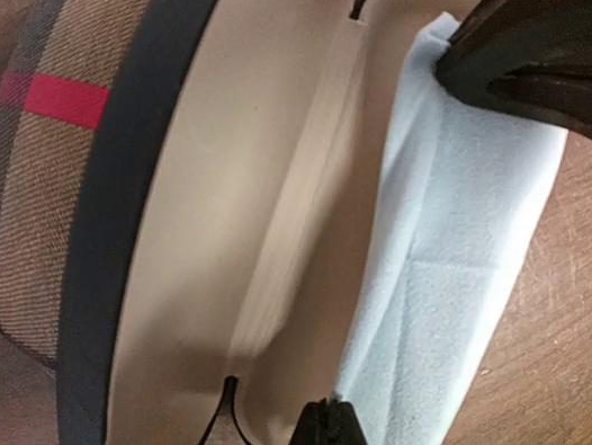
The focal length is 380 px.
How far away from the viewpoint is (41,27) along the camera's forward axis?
73 millimetres

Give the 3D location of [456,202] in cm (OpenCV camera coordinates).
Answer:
(4.0, -0.5, 9.0)

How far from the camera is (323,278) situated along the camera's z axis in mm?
109

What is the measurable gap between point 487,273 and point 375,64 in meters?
0.066

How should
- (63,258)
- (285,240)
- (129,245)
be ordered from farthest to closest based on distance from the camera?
(285,240) > (63,258) > (129,245)

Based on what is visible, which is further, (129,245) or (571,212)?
(571,212)

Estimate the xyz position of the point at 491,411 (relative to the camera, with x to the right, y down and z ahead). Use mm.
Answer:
(76, 76, 124)

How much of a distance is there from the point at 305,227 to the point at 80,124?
6.4 cm

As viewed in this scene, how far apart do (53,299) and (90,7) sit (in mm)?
69

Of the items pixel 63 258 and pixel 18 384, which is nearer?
pixel 63 258

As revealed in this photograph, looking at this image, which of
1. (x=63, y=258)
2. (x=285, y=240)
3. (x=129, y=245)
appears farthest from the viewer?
(x=285, y=240)

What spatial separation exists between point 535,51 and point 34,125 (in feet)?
0.344

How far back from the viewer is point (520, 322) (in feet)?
0.399

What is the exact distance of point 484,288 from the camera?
89 millimetres

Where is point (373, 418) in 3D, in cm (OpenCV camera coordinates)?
(2.0, 5.3, 9.2)

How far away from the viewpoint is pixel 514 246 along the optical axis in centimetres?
8.7

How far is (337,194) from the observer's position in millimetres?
106

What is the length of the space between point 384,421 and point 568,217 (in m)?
0.103

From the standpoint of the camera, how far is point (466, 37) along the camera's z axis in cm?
7.2

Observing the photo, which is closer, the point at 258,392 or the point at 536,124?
the point at 536,124

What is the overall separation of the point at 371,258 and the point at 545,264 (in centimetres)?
8.0

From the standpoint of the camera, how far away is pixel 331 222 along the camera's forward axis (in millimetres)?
107

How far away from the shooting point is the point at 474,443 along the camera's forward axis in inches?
4.90
